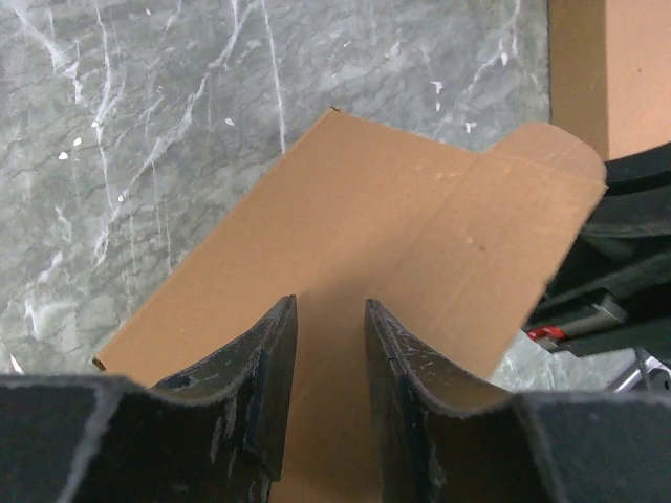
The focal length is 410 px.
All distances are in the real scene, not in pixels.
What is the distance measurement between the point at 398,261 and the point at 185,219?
0.469 ft

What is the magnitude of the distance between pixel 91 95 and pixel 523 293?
24.0 centimetres

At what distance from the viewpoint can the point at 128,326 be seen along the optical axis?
0.617 ft

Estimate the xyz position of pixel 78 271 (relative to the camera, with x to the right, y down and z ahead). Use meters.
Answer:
(-0.141, 0.010, 0.223)

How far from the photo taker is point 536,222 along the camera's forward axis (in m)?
0.152

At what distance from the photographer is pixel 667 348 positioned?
0.156 meters

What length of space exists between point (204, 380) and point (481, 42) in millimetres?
357

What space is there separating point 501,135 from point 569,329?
0.713 feet

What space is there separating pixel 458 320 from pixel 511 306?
18mm

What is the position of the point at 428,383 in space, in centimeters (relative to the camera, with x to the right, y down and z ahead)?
(1.7, 2.3, 7.4)

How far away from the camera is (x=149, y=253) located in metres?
0.237

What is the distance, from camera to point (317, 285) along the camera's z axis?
0.169 m

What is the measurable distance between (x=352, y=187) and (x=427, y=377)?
128mm

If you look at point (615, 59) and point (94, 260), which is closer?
point (94, 260)

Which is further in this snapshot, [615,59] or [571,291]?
[615,59]

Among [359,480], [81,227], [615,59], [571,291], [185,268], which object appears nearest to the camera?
[359,480]

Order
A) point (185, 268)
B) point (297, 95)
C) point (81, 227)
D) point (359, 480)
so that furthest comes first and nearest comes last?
point (297, 95) > point (81, 227) > point (185, 268) > point (359, 480)

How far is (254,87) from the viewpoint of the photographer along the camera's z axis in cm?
26.1

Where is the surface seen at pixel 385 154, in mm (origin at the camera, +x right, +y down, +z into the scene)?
(24, -48, 197)

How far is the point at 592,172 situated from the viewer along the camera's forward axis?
0.158 metres

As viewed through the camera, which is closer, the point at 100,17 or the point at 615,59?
the point at 100,17

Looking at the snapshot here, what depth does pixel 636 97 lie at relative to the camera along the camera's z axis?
0.331m

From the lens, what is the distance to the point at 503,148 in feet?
0.576
